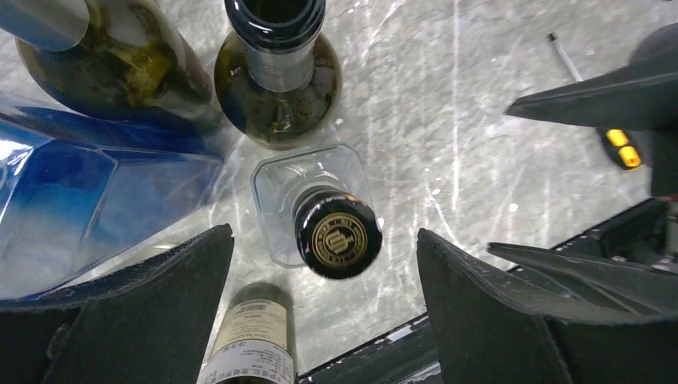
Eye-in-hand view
At what distance from the camera does the dark bottle located at column 276, row 68 appear? Round it.
around 13 centimetres

How far away does the wine bottle located at column 253, row 356 sit from the point where this was shot? Round it.
around 24 centimetres

I need to center on the wine bottle located at column 253, row 356. Shift left or right?
left

